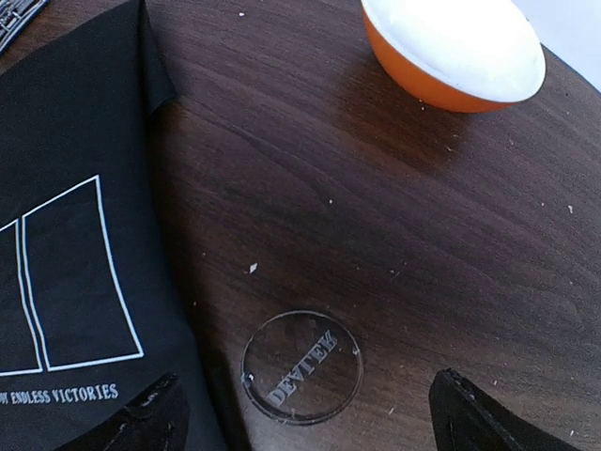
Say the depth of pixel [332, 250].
~0.164 m
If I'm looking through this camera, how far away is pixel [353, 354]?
~0.153 m
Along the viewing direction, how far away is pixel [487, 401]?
~0.066 m
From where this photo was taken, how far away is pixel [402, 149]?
~0.178 m
